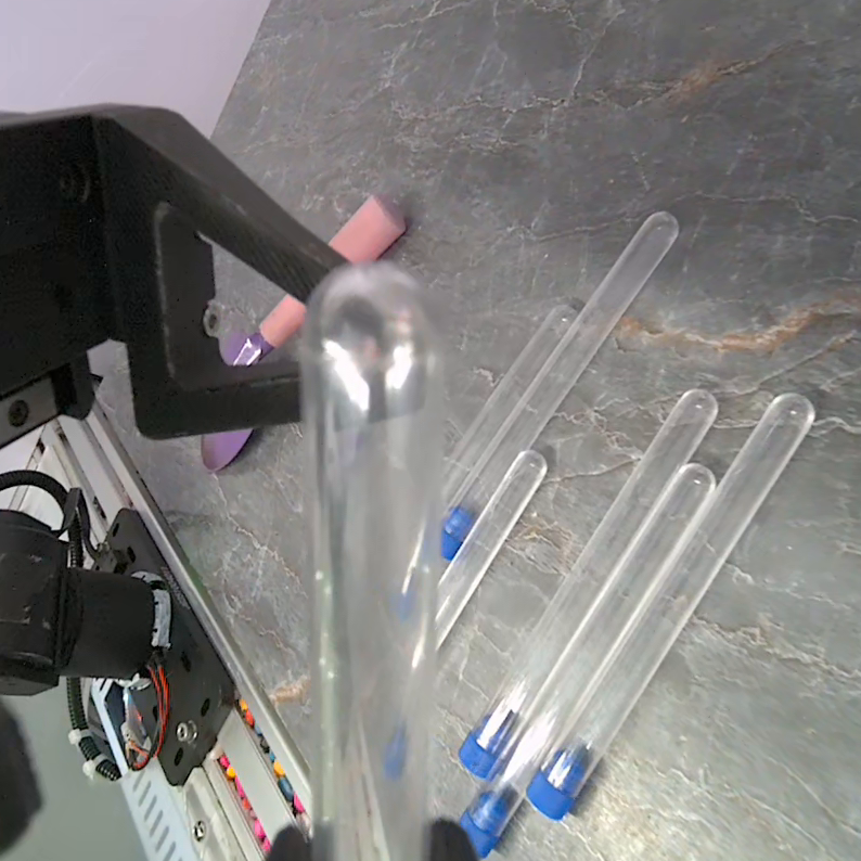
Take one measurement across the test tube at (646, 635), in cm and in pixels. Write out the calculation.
Physical size ~ 16.1 cm
Edges: (538, 809), (797, 394)
Size in the image = sqrt((797 - 538)**2 + (809 - 394)**2) = 489 px
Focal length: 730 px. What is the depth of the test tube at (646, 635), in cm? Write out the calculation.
Depth = focal length * physical size / size in the image = 730 * 16.1 / 489 = 24.0 cm
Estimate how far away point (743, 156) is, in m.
0.277
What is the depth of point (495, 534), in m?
0.317
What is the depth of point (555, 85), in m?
0.352
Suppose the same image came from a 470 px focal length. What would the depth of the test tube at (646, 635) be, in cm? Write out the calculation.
Depth = focal length * physical size / size in the image = 470 * 16.1 / 489 = 15.5 cm
